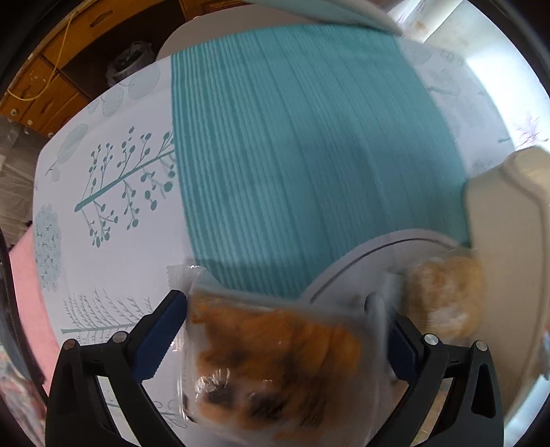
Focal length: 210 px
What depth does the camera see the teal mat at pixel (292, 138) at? 4.4 inches or so.
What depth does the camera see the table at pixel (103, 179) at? 4.3 inches or so.
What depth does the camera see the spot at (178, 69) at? 4.4 inches or so.
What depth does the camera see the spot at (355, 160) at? 4.4 inches or so.
